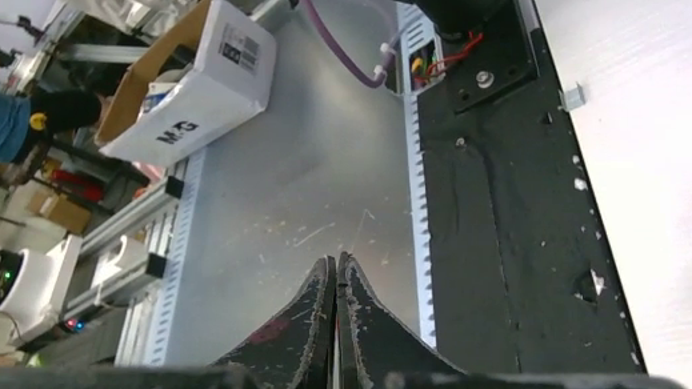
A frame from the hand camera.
Sanity check: how long is the box near (224, 91) really in centimetres? Round it.
Answer:
27 centimeters
Please report the distance between the lens and the box near (224, 91). Use centimetres. Round it.
Answer:
61 centimeters
